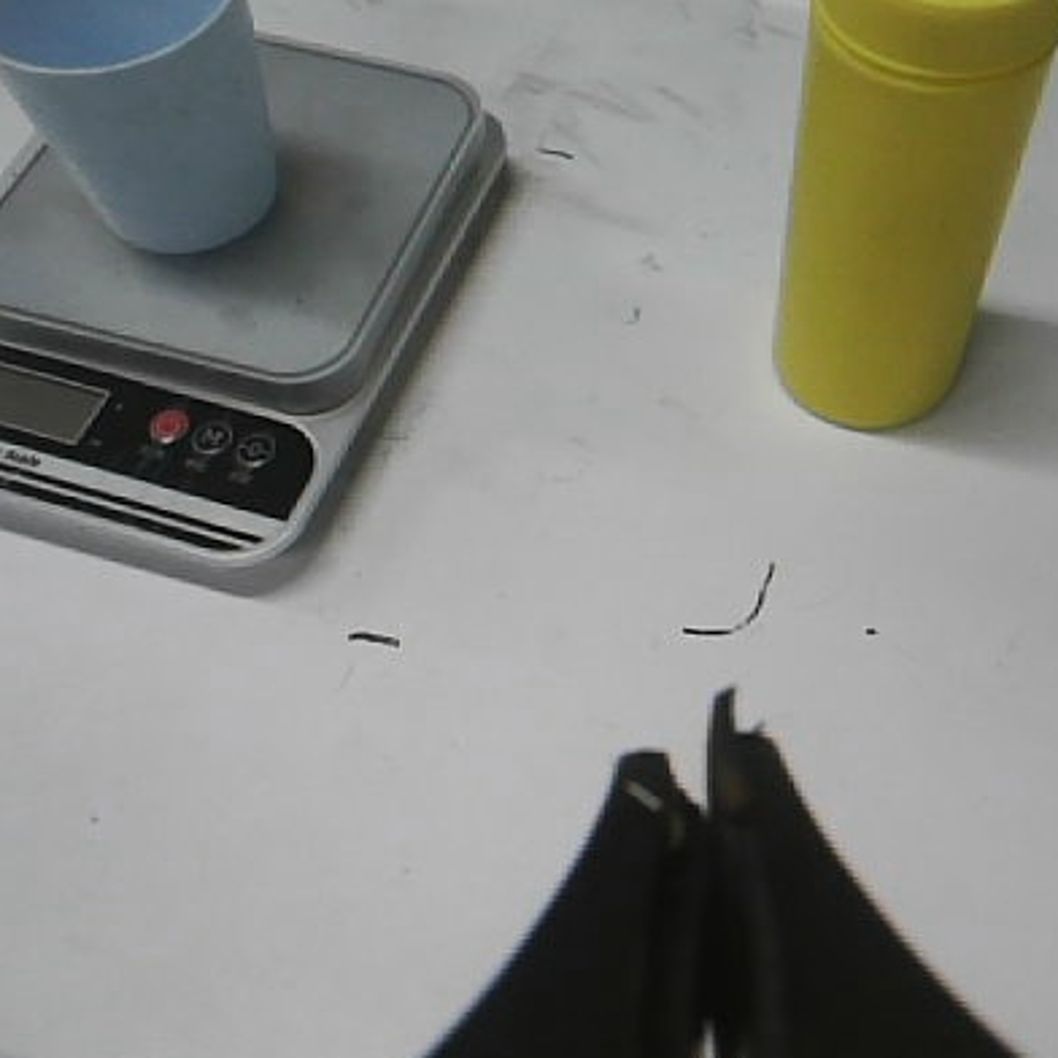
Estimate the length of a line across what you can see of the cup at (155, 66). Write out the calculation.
Actual size ≈ 6.9 cm
Endpoints: (43, 136), (247, 9)
Size in the image = sqrt((247 - 43)^2 + (136 - 9)^2) = 240 px
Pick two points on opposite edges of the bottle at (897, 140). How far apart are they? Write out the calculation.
Actual size ≈ 5.8 cm
Endpoints: (799, 123), (1017, 161)
Size in the image = sqrt((1017 - 799)^2 + (161 - 123)^2) = 221 px
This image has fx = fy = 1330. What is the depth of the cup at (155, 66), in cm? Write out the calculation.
Distance from the camera = focal length * actual size / size in the image = 1330 * 6.9 / 240 = 38.2 cm
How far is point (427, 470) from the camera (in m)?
0.43
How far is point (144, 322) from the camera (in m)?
0.41
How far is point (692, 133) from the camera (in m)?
0.52
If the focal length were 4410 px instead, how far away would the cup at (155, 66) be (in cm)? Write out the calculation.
Distance from the camera = focal length * actual size / size in the image = 4410 * 6.9 / 240 = 126.8 cm
